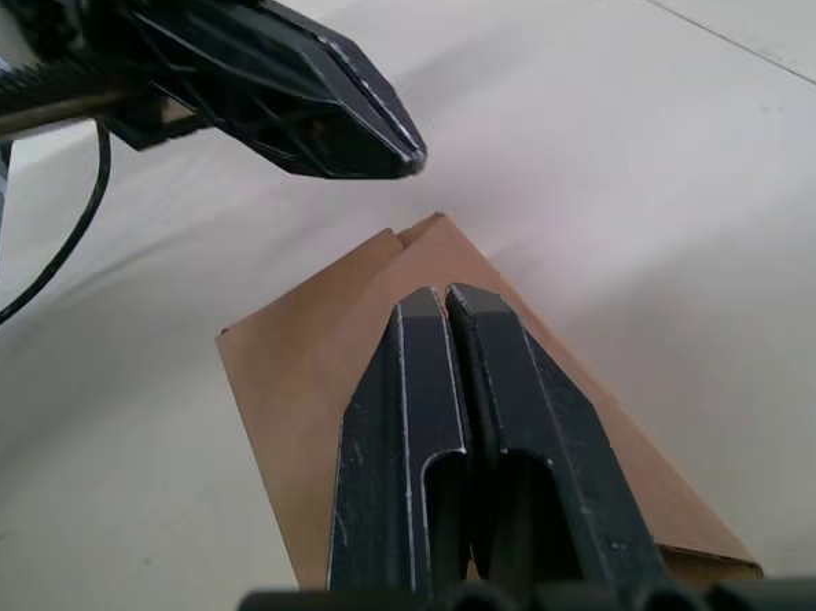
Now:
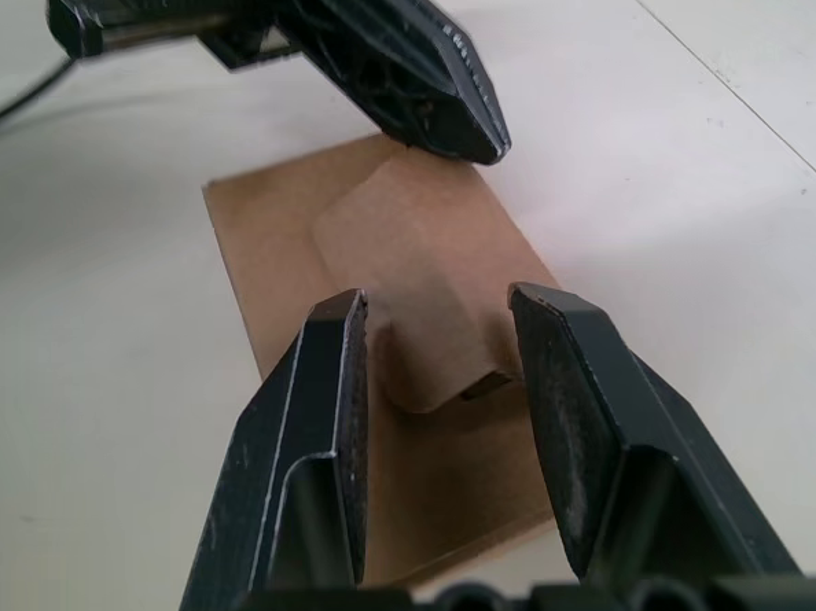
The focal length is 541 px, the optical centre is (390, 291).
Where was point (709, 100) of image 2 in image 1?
[759, 87]
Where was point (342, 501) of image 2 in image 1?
on the gripper
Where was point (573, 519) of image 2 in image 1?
on the gripper
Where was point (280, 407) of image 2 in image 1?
on the gripper
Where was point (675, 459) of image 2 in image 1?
on the gripper
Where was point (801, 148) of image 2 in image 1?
out of view
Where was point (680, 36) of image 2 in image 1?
[707, 24]
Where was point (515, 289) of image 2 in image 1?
on the gripper
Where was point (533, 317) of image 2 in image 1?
on the gripper
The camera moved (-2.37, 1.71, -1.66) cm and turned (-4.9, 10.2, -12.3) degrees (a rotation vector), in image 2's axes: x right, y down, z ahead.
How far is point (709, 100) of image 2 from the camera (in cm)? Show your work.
Match in image 1: (759, 87)
Lens distortion: small
Without the rotation = (759, 87) rotated by (4.9, -10.2, 12.3) degrees = (676, 125)
Parallax in x = 676 - 709 = -33 px
Pixels from centre = 676 - 390 = 286 px
Depth = (focal length * move right - pixels from centre * move ahead) / parallax = (541 * (-2.37) - 286 * (-1.66)) / (-33) = (-1282.17 - (-474.76)) / (-33) = -807.41 / (-33) = 24.5 cm
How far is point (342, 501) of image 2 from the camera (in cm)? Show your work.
Match in image 1: it moves with the camera, so can't triangulate
Estimated depth ~ 6.3 cm
